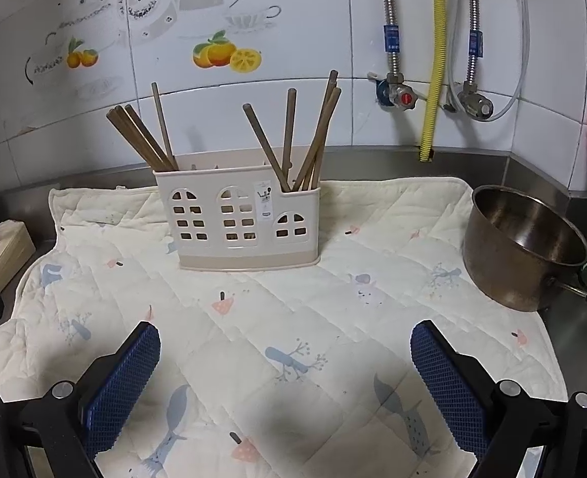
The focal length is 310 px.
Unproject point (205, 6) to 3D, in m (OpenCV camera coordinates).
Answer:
(-0.123, -0.332, 0.340)

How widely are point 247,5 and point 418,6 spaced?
255mm

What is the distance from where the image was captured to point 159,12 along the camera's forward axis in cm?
33.6

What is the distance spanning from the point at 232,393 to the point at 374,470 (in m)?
0.143

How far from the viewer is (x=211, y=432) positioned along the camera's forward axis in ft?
0.725

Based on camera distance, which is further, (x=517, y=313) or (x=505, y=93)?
(x=505, y=93)

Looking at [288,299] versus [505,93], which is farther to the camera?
[505,93]

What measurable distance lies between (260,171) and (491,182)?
1.413 ft

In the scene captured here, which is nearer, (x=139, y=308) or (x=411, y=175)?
(x=139, y=308)

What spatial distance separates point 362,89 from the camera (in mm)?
424

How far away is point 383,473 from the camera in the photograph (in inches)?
7.24

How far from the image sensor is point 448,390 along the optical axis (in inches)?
3.11

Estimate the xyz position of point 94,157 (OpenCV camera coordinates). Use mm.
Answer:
(-348, -143, 452)

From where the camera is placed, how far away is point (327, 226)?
475 millimetres

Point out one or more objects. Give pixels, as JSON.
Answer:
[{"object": "steel saucepan", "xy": [526, 247]}]

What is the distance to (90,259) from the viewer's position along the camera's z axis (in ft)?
1.382

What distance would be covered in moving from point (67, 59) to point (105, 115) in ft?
0.436

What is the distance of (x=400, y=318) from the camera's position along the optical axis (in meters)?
0.322
